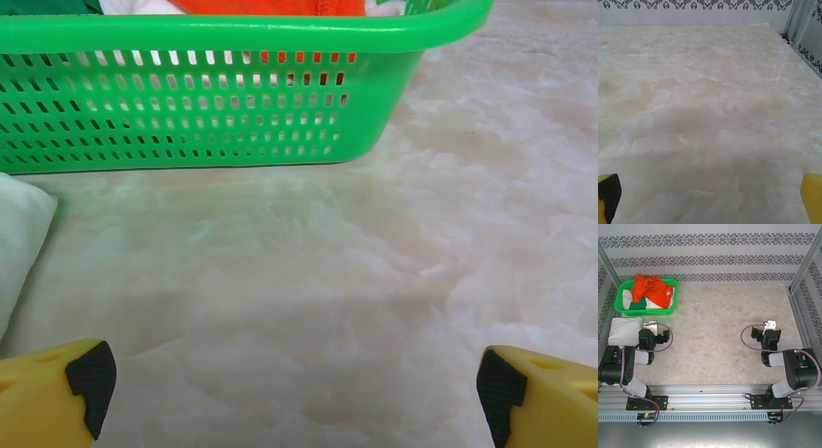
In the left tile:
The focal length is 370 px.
The white shirt at (17, 247) sits 0.147 meters from the gripper's fingertips.
